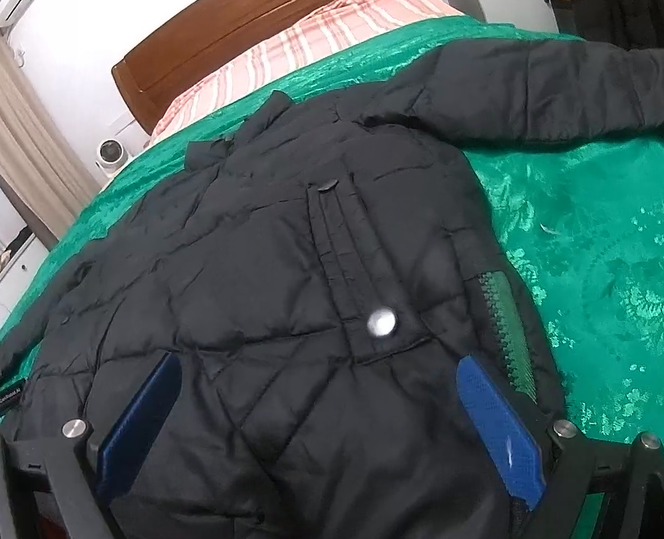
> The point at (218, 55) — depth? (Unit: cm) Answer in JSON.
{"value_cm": 162.7}
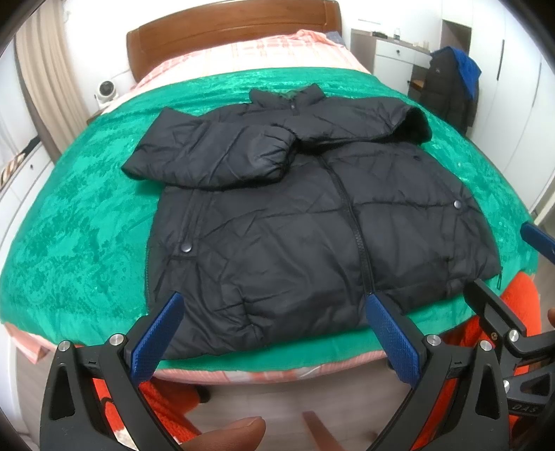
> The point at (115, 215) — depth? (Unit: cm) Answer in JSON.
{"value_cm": 32.6}
